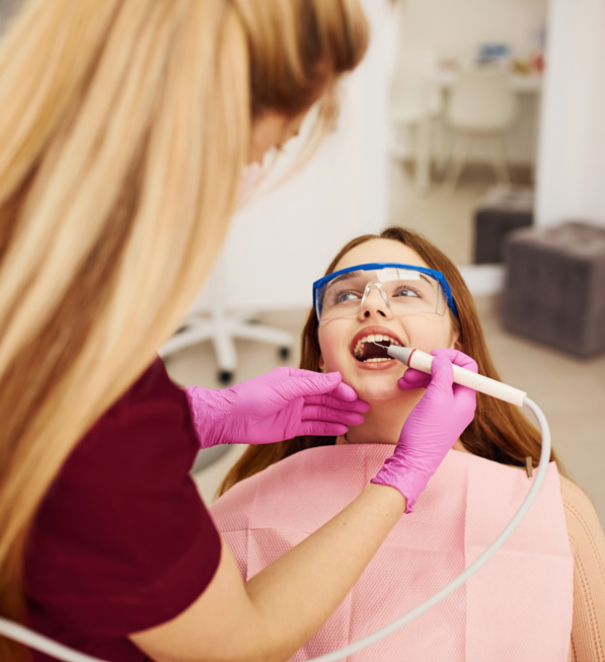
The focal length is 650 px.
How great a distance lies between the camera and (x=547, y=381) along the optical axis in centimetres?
298

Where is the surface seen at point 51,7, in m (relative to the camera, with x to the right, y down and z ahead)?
(-0.24, -0.32, 0.63)

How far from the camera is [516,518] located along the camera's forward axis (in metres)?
0.90

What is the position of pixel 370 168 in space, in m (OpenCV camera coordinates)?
(0.36, -0.86, 3.45)

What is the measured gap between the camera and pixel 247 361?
3.25 metres

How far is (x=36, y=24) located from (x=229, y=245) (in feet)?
9.35

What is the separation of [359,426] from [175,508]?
0.71 m

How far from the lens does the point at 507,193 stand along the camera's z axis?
12.3ft

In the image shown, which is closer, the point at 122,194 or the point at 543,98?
the point at 122,194

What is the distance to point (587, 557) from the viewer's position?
1105 mm

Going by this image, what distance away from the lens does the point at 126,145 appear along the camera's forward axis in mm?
598

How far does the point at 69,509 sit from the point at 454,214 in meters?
3.42

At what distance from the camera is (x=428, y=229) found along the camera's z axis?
377cm

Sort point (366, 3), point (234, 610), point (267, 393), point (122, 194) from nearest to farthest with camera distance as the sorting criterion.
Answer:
point (122, 194) < point (234, 610) < point (267, 393) < point (366, 3)

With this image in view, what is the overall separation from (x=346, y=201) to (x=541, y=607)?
2741 mm

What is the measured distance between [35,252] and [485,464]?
90 cm

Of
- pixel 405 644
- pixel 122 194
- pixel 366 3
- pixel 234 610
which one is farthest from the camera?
pixel 366 3

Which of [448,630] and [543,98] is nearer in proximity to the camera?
[448,630]

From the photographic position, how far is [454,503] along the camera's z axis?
114 centimetres

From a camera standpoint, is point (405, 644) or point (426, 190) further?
point (426, 190)

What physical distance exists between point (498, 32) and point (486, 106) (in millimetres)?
368

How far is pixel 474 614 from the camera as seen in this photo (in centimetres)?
100

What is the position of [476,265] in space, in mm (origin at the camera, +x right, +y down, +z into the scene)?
(1019, -385, 3795)
